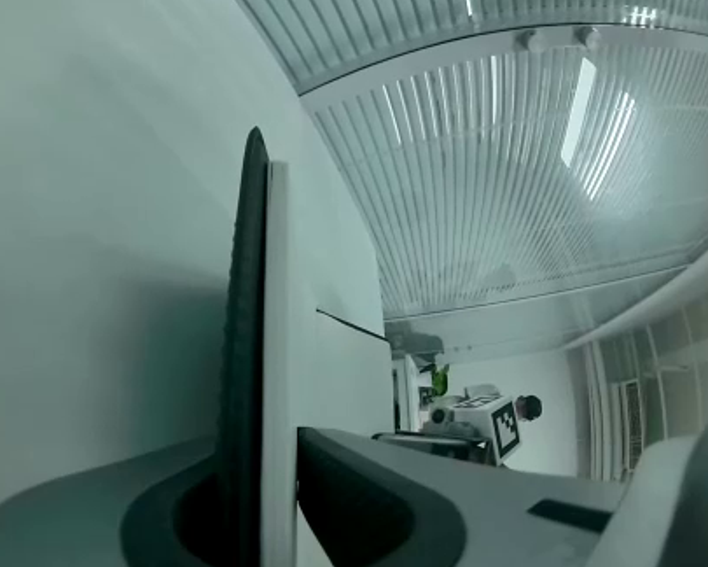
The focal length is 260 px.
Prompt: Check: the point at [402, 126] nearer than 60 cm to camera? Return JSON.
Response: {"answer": true}

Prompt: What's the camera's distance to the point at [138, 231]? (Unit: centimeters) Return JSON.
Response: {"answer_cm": 8.5}

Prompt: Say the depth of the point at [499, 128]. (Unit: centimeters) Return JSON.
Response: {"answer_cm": 44.1}

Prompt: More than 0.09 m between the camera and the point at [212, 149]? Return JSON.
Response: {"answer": true}

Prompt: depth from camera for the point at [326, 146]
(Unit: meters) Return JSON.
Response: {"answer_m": 0.411}

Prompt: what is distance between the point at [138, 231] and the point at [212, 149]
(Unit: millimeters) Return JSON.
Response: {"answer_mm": 83}

